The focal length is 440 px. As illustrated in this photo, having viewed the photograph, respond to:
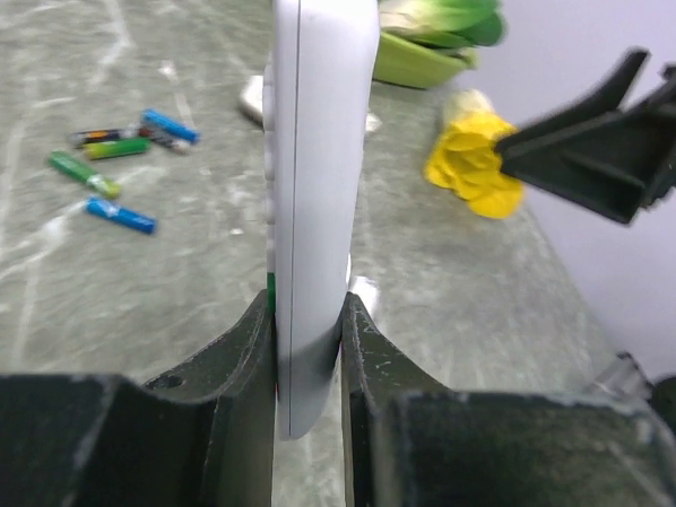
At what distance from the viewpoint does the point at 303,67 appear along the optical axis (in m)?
0.071

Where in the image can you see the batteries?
(121, 213)

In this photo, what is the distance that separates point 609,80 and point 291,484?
36.1cm

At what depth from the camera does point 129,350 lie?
251 millimetres

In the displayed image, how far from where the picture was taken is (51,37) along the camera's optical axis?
320 mm

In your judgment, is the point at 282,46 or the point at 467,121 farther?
the point at 467,121

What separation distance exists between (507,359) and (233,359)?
1.506 feet

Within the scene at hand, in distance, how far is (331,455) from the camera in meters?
0.299

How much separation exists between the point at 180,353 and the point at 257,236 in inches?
4.57

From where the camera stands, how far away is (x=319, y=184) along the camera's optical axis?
85 mm

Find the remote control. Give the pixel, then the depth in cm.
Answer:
[318,180], 8.4 cm

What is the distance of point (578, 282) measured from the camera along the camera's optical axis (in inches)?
29.66

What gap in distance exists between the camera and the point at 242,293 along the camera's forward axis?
317 millimetres

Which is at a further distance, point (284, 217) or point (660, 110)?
point (660, 110)

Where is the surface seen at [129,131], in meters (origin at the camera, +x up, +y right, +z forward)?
(0.087, -0.149, 0.312)

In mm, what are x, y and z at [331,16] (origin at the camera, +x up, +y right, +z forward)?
(36, -1, 66)

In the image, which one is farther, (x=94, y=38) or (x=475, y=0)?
(x=475, y=0)

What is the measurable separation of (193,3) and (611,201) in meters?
0.427

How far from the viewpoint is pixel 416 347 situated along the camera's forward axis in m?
0.404
